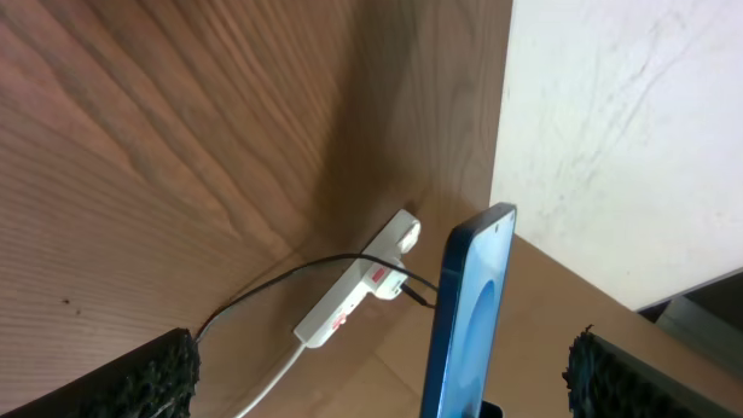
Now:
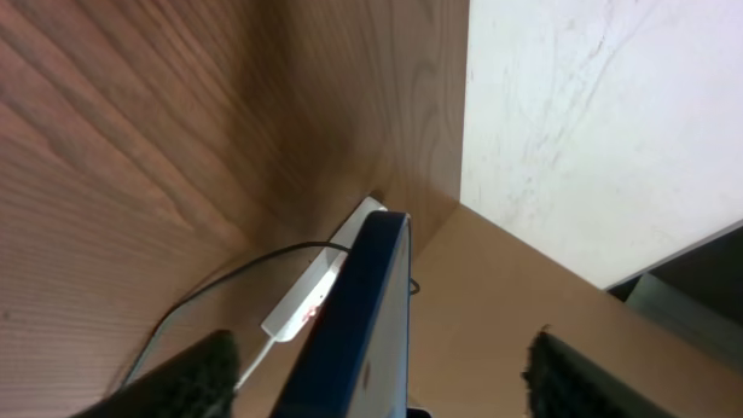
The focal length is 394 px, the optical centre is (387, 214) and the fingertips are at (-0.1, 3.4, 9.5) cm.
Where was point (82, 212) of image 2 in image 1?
[149, 220]
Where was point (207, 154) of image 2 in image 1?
[260, 168]
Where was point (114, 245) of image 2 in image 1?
[172, 251]
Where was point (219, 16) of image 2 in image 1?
[282, 42]
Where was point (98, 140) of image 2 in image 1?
[169, 156]
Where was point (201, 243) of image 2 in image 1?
[247, 251]
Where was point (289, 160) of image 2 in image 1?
[333, 174]
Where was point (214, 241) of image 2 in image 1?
[259, 249]
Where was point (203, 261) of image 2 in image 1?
[248, 268]
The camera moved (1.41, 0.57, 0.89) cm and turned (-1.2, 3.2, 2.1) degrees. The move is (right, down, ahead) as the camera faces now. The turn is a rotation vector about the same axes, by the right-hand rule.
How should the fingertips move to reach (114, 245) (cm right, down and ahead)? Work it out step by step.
Match in image 1: (172, 251)
Lens distortion: small, but the shift is too small to rely on once the turn is undone
Depth ≈ 23.8 cm
Right of the camera ≈ -16.7 cm
Down from the camera ≈ 1.9 cm
Offset = (right, down, depth) - fingertips = (-16.7, 1.9, 23.8) - (-0.1, 3.4, 9.5) = (-16.6, -1.5, 14.3) cm
Would the fingertips close on that exact spot? no
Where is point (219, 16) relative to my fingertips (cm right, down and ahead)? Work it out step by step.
Match in image 1: (282, 42)
Lens distortion: small
Without the rotation = (282, 42) rotated by (1.2, -3.2, -2.1) degrees = (250, 34)
Shift in x = 250 - 219 = 31 px
Pixels from centre = 250 - 387 = -137 px
Depth = (focal length * move right - pixels from centre * move ahead) / shift = (394 * 1.41 - (-137) * 0.89) / 31 = (555.54 - (-121.93)) / 31 = 677.47 / 31 = 21.9 cm
Right of the camera ≈ -9.4 cm
Down from the camera ≈ -11.2 cm
Offset = (right, down, depth) - fingertips = (-9.4, -11.2, 21.9) - (-0.1, 3.4, 9.5) = (-9.3, -14.6, 12.4) cm
Would the fingertips close on that exact spot? no
